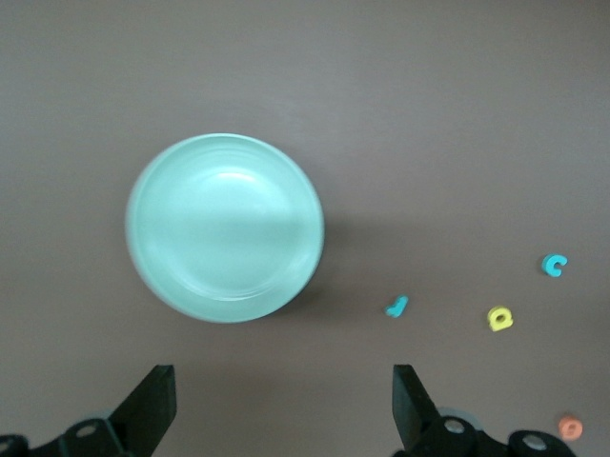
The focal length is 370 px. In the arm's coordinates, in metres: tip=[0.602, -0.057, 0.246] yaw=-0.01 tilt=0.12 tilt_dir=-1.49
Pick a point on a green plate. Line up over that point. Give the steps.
Green plate: at (225, 221)
Spot straight below the gripper: (295, 245)
Offset right in the picture: about -0.075 m
Offset up in the picture: about 0.027 m
Picture right, in the arm's axes = (cos(yaw), sin(yaw)) = (cos(-0.01), sin(-0.01)) = (1.000, -0.010)
Picture up, in the arm's axes = (-sin(yaw), cos(yaw)) = (0.010, 1.000)
Move = offset right * picture right + offset up * picture up = -0.075 * (1.000, -0.010) + 0.027 * (0.010, 1.000) = (-0.075, 0.028) m
Goal = tip + move = (0.602, -0.057) + (-0.075, 0.028) = (0.527, -0.029) m
Distance to move = sqrt((-0.075)^2 + 0.028^2) = 0.080 m
Lined up to begin with (within 0.02 m)? 0.080 >= 0.02, so no
